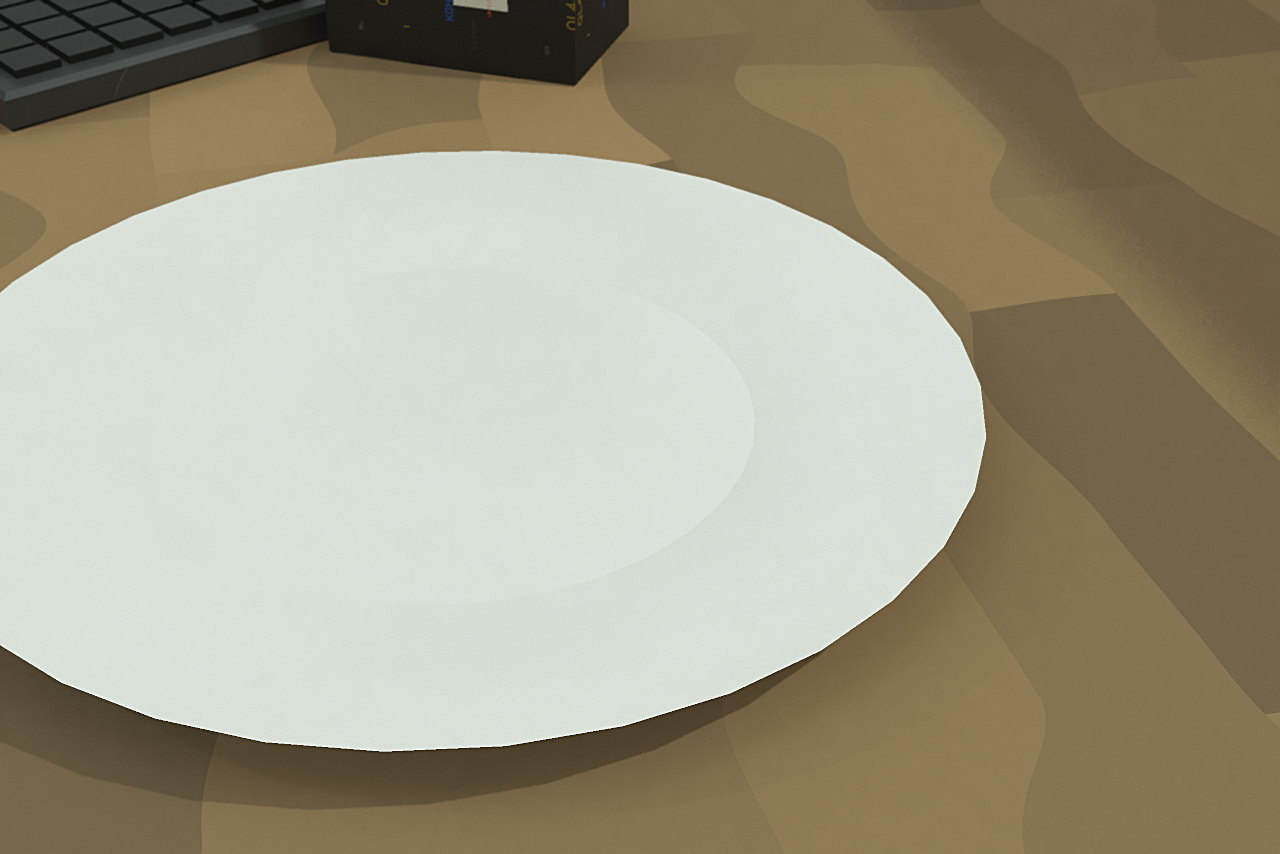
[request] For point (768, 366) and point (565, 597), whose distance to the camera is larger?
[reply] point (768, 366)
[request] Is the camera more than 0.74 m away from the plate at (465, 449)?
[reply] No.
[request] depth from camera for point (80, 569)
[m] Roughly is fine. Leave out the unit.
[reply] 0.38
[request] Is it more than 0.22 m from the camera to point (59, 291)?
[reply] Yes.
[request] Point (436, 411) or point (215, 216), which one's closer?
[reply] point (436, 411)
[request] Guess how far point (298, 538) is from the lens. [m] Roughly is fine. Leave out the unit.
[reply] 0.40
